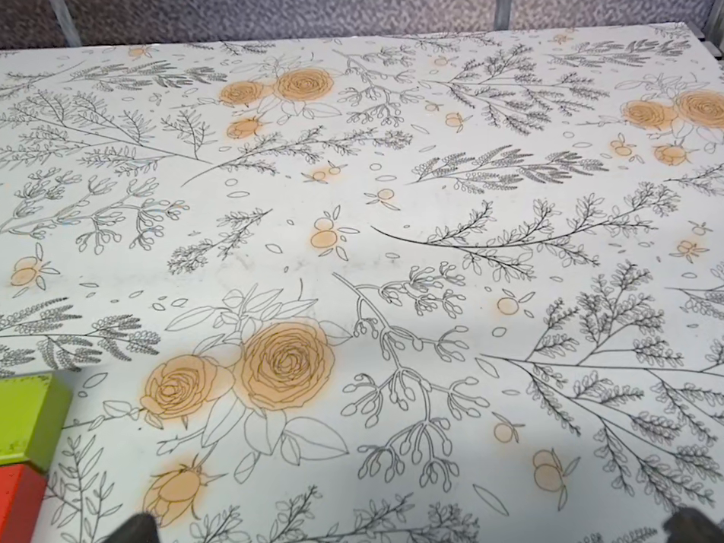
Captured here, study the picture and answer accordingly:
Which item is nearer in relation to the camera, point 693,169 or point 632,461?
point 632,461

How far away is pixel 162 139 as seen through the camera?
1.049 feet

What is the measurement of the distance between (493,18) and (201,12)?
243 mm

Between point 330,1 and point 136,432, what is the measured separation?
0.343 m

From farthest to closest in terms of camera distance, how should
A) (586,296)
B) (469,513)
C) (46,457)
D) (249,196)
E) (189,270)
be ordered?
(249,196) → (189,270) → (586,296) → (46,457) → (469,513)

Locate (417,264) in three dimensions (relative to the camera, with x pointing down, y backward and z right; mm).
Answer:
(-3, -240, 28)

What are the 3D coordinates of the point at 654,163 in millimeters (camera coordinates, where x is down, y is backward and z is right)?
(-57, -270, 165)

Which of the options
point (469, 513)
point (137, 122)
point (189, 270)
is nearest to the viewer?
point (469, 513)

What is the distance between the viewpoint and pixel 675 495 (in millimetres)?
165

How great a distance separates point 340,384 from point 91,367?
10.2 centimetres

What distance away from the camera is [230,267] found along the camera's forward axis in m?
0.248

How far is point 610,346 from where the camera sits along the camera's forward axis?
0.203m

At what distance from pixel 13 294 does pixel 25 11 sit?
0.959 ft

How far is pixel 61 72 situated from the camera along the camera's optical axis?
1.247 ft

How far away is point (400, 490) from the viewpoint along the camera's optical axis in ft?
0.579

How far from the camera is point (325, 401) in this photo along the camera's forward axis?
0.656 ft

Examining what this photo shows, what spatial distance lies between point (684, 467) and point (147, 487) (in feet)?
0.609

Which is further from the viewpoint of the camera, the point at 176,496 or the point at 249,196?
the point at 249,196

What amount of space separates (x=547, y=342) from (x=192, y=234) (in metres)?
0.177

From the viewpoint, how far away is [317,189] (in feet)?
0.918

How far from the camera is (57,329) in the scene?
23.4 cm

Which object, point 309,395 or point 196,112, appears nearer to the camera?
point 309,395

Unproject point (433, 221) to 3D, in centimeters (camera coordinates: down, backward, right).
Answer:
(-2.4, -25.7, 3.8)
